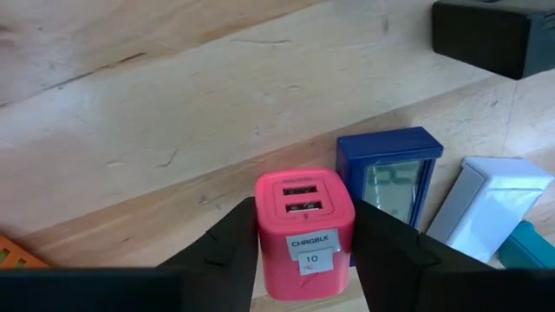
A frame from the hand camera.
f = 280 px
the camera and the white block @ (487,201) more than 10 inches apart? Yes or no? no
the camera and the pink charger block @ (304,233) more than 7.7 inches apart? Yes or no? no
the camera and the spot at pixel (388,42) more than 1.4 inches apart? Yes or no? yes
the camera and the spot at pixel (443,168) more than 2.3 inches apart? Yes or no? yes
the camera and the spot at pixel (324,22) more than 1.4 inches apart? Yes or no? yes
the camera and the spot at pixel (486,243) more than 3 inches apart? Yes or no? yes
